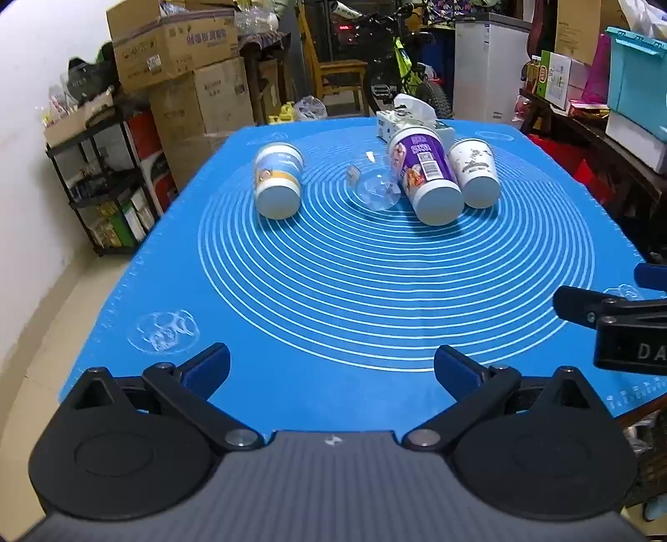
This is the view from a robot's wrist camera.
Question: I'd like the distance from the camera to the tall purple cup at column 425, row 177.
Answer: Approximately 30 centimeters

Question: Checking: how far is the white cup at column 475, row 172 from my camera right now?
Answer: Approximately 32 centimeters

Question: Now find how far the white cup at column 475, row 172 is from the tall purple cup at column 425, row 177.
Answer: Approximately 7 centimeters

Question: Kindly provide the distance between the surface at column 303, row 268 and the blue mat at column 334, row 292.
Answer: Approximately 4 centimeters

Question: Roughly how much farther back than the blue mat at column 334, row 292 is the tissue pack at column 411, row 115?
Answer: Approximately 19 centimeters

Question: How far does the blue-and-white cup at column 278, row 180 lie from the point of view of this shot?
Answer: Approximately 33 centimeters

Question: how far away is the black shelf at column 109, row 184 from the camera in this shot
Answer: Approximately 86 centimeters

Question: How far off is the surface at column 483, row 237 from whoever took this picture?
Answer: Approximately 31 centimeters

